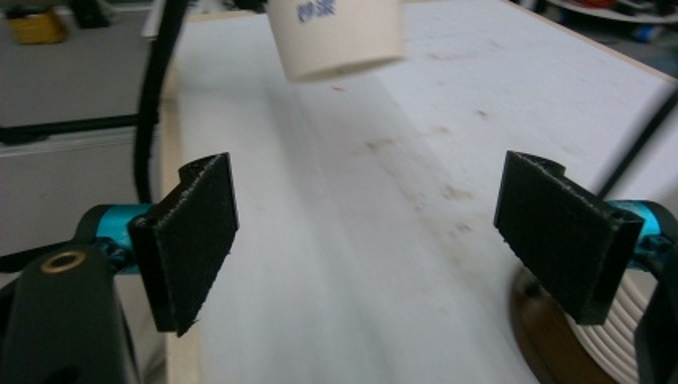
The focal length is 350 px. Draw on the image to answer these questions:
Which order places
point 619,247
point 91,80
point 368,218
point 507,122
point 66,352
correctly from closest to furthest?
point 66,352 < point 619,247 < point 368,218 < point 507,122 < point 91,80

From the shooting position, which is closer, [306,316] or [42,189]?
[306,316]

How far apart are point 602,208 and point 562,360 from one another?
0.118 meters

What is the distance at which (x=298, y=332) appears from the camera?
0.560 feet

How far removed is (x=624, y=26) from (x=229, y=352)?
320.0 centimetres

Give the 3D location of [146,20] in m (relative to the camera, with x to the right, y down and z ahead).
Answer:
(-1.153, -1.029, 2.069)

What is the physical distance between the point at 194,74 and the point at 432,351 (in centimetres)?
33.2

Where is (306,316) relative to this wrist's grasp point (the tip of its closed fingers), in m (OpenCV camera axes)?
(-0.025, 0.057, 0.064)

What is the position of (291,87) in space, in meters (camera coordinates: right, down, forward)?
(-0.046, -0.102, 0.340)

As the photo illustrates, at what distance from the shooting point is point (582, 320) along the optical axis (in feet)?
0.246

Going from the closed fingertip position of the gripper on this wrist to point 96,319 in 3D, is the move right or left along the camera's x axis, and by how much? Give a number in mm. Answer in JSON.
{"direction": "left", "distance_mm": 45}

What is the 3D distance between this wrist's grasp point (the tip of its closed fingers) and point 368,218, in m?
0.112

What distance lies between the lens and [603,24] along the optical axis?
238.4 cm

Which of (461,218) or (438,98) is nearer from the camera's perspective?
(461,218)

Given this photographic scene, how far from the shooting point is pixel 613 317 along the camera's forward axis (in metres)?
0.141

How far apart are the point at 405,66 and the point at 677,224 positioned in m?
0.339

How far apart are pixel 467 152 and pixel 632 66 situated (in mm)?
294

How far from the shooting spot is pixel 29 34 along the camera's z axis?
5.931 ft

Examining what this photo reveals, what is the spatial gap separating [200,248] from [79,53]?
219.5 centimetres

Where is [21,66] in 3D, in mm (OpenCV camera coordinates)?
(-1478, -584, 1613)

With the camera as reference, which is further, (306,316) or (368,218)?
(368,218)

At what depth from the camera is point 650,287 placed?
4.58 inches

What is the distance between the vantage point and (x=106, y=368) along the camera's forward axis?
0.145ft

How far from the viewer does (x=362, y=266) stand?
0.651 ft

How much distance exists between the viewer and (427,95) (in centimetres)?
34.0

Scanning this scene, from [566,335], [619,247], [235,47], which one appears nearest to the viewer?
[619,247]

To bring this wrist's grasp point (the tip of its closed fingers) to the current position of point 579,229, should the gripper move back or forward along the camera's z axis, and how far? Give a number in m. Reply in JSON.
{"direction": "back", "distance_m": 0.037}
